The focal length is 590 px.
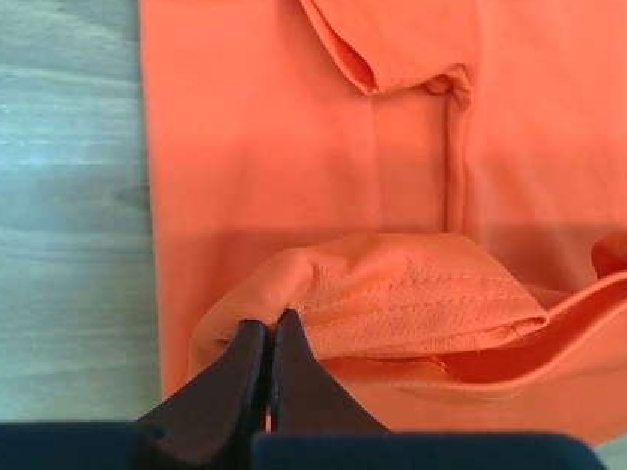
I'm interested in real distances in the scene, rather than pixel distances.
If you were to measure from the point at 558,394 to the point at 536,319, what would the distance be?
49 mm

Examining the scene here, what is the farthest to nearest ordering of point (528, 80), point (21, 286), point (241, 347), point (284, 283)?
point (528, 80) → point (21, 286) → point (284, 283) → point (241, 347)

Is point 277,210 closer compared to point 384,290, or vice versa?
point 384,290

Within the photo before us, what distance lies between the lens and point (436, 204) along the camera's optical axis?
0.865ft

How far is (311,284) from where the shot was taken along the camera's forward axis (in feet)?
0.492

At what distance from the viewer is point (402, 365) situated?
0.535 feet

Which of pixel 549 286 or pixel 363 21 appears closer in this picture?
pixel 363 21

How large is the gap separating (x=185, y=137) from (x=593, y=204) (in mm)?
196

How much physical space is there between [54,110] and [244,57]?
0.240 ft

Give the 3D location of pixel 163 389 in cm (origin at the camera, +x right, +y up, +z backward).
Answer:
(-5.9, -6.1, -22.9)

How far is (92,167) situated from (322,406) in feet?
0.540

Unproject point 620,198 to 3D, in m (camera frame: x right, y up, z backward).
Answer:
(0.153, 0.018, -0.296)

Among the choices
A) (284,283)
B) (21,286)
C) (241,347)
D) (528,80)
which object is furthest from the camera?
(528,80)

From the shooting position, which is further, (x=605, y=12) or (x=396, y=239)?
(x=605, y=12)

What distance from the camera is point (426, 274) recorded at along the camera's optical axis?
0.516ft

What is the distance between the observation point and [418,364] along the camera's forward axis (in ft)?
0.538

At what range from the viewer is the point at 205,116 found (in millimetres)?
226

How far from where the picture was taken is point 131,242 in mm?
224

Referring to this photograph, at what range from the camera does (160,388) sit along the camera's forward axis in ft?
0.760

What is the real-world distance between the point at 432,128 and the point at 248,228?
0.094m

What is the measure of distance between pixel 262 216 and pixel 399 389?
0.311 ft

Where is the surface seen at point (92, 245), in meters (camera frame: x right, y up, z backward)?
(-0.083, -0.004, -0.220)

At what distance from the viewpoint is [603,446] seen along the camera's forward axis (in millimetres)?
311
